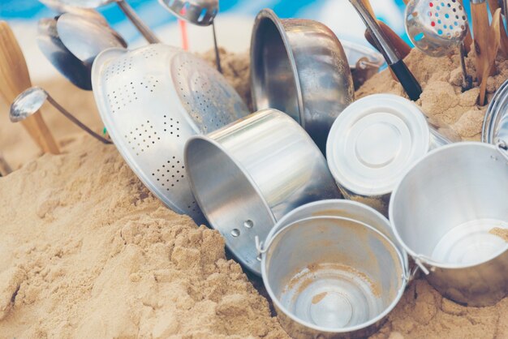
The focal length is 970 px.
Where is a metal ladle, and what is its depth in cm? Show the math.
Pixel: (37, 102)
Edges: (15, 99), (110, 141)
Size in the image = √((110 − 15)² + (141 − 99)²) = 104 px
Real size ≈ 14.8 cm
Depth = focal length × real size / size in the image = 970 × 14.8 / 104 = 138.0 cm
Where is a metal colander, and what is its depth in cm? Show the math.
Pixel: (161, 113)
Edges: (140, 49), (197, 222)
Size in the image = √((197 − 140)² + (222 − 49)²) = 182 px
Real size ≈ 24.1 cm
Depth = focal length × real size / size in the image = 970 × 24.1 / 182 = 128.4 cm
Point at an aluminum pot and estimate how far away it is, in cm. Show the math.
Pixel: (256, 178)
Edges: (207, 216), (307, 135)
Size in the image = √((307 − 207)² + (216 − 135)²) = 129 px
Real size ≈ 16.1 cm
Depth = focal length × real size / size in the image = 970 × 16.1 / 129 = 121.1 cm
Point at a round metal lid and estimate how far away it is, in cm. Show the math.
Pixel: (376, 143)
Edges: (337, 181), (415, 105)
Size in the image = √((415 − 337)² + (181 − 105)²) = 109 px
Real size ≈ 13.2 cm
Depth = focal length × real size / size in the image = 970 × 13.2 / 109 = 117.5 cm
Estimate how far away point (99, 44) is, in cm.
140.6
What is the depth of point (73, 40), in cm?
137.9
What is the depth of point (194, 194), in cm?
127.8
